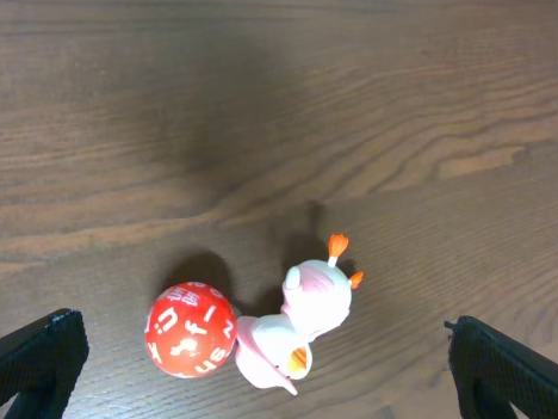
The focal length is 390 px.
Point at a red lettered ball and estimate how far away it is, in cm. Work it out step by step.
Location: (192, 330)
Endpoints: (190, 282), (190, 377)
Span in the image = 377 − 282 = 95 px
True span ≈ 6.2 cm
Distance from the camera = focal length × true span ÷ span in the image = 390 × 6.2 ÷ 95 = 25.5 cm
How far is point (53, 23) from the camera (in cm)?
33.5
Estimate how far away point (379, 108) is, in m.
0.392
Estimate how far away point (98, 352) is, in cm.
28.9
